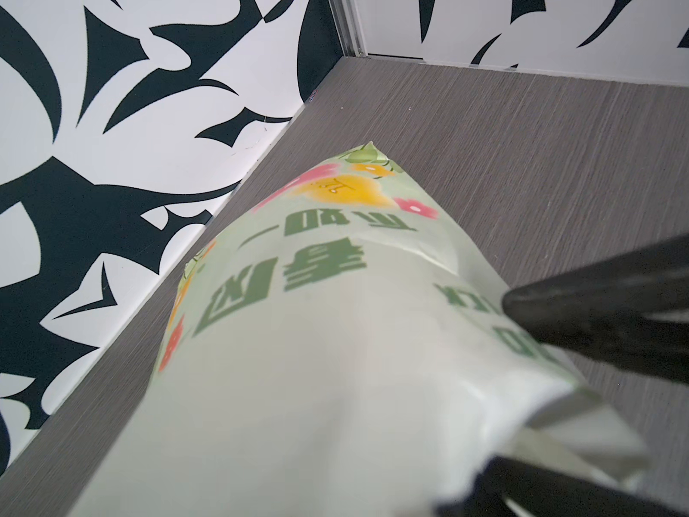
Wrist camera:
A straight line from the surface at x=159, y=198 to the surface at x=560, y=336 would be nineteen inches long.
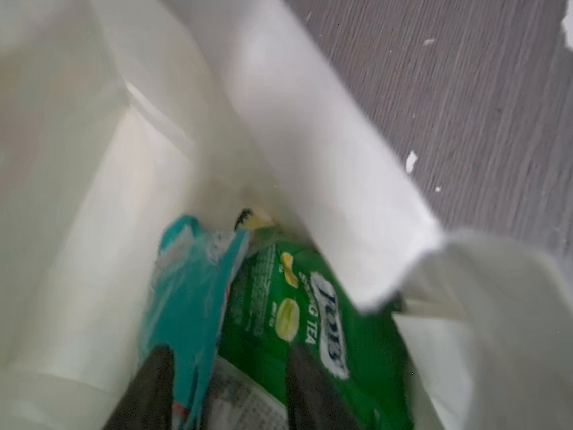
A straight line from the surface at x=152, y=360 to the surface at x=531, y=154 would be nine inches long.
